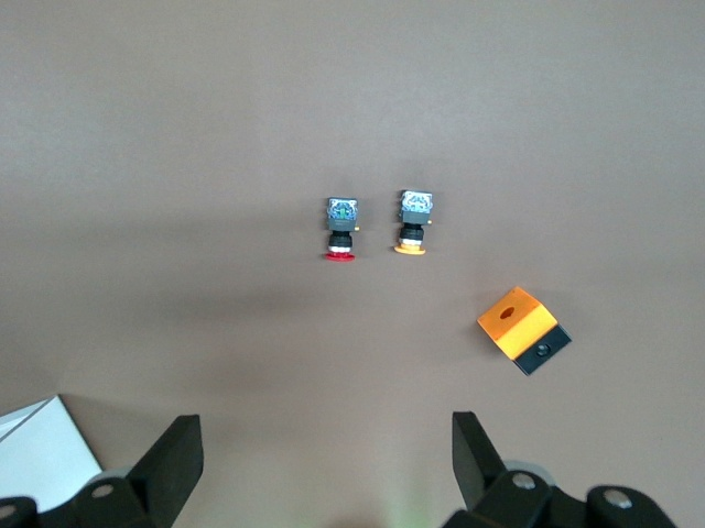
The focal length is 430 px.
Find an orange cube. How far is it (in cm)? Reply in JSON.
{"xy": [523, 329], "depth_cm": 50.5}
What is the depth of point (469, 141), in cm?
51.9
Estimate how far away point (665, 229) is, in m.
0.552
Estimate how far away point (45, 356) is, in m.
0.571
